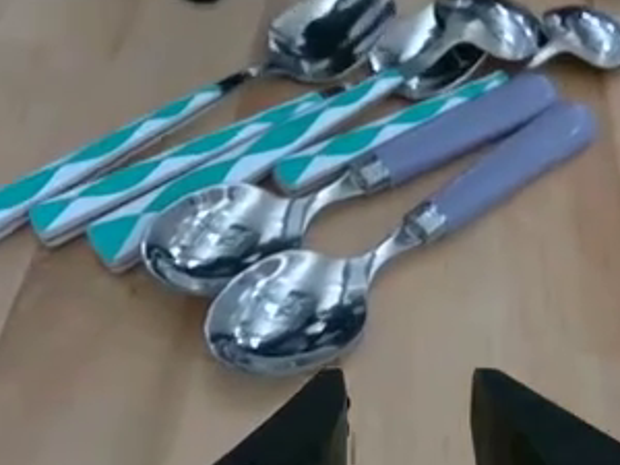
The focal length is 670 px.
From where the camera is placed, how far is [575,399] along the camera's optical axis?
0.599 ft

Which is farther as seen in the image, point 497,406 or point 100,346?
point 100,346

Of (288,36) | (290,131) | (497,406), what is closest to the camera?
(497,406)

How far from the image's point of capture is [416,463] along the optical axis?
169 millimetres

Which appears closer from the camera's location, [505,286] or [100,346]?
[100,346]

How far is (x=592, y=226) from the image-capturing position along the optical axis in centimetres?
22.0

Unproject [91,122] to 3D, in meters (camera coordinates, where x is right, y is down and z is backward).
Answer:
(-0.071, -0.036, -0.230)

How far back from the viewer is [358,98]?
0.763 feet

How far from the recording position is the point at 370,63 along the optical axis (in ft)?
0.817

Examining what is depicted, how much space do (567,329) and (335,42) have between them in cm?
13.0

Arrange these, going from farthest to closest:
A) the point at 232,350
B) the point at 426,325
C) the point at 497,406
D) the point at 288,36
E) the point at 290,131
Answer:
the point at 288,36, the point at 290,131, the point at 426,325, the point at 232,350, the point at 497,406

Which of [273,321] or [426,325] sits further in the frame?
[426,325]

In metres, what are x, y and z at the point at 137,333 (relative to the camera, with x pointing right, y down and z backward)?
(-0.047, 0.028, -0.186)

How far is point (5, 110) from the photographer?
0.756 ft

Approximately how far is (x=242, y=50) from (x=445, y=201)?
0.099m

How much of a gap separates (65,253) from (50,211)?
0.041 ft

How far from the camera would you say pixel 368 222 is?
21.4 cm

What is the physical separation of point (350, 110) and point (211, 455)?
4.78 inches

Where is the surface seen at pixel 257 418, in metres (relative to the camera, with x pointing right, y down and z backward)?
(-0.014, 0.049, -0.174)

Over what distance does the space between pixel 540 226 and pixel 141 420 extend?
5.43 inches

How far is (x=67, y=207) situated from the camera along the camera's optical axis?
0.199 m

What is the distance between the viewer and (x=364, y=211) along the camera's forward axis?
0.216 m

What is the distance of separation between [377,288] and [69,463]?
9.6cm
